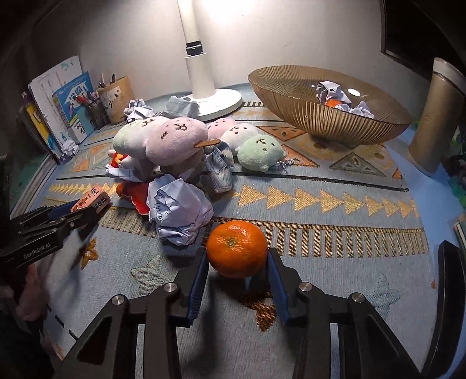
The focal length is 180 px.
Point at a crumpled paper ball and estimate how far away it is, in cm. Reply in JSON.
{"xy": [178, 211], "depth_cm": 12.2}
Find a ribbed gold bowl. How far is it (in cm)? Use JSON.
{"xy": [306, 116], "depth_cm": 16.5}
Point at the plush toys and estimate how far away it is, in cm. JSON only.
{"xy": [175, 140], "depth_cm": 11.3}
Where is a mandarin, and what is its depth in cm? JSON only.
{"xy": [236, 248], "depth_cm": 10.3}
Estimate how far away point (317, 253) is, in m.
0.132
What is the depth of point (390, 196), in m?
0.152
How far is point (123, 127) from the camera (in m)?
0.149
